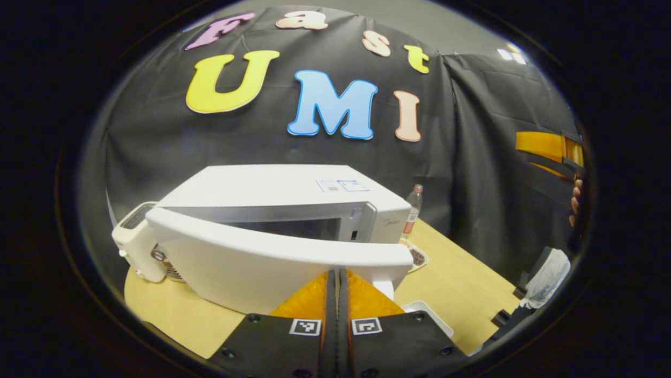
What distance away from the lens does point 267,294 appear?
13.9cm

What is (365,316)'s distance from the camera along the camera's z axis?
0.070m

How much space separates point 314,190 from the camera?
28.3cm

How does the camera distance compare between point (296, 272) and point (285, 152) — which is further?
point (285, 152)

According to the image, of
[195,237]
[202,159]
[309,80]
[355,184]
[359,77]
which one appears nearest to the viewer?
[195,237]

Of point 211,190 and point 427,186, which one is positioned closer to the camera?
point 211,190

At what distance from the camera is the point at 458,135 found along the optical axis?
0.809 metres

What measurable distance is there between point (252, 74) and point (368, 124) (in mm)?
520

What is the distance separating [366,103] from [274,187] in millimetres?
592

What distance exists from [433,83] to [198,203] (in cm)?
123.7

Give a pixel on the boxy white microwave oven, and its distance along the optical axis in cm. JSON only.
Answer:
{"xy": [279, 196], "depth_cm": 24.6}

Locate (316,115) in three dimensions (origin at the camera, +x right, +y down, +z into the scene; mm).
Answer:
(-68, -309, 583)

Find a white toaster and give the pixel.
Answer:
(132, 245)

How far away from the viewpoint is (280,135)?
55.4cm

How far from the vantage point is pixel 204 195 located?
8.50 inches

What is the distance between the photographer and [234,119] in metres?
0.467

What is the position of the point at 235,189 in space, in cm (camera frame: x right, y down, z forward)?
(-16.8, 0.0, 25.3)

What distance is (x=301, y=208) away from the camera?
0.235 m

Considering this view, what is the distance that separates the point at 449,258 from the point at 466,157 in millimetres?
674
